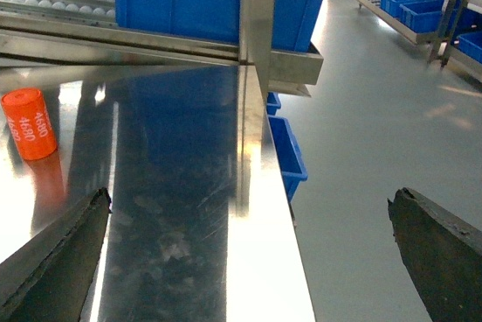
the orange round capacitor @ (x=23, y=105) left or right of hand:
Left.
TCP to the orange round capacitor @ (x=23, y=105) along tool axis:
28.9 centimeters.
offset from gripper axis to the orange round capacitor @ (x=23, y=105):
Left by 24.7 centimeters, then down by 12.5 centimeters.
